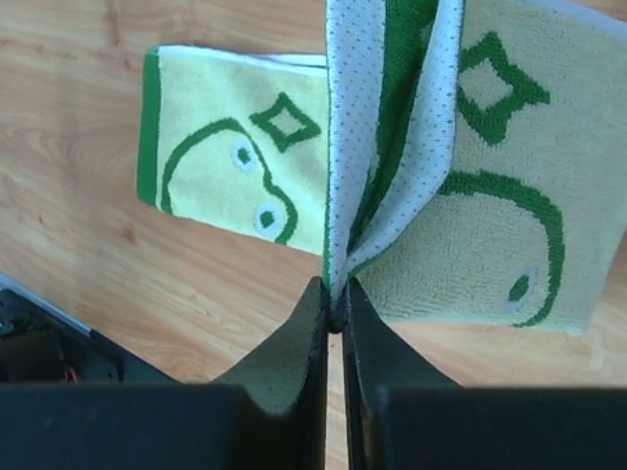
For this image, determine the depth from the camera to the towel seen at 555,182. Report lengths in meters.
0.169 m
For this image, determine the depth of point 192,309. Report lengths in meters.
0.440 m
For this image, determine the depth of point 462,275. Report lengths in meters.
0.160 m
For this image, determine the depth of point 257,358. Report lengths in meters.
0.092 m
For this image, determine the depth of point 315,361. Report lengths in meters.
0.090 m
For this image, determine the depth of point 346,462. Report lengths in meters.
0.050 m
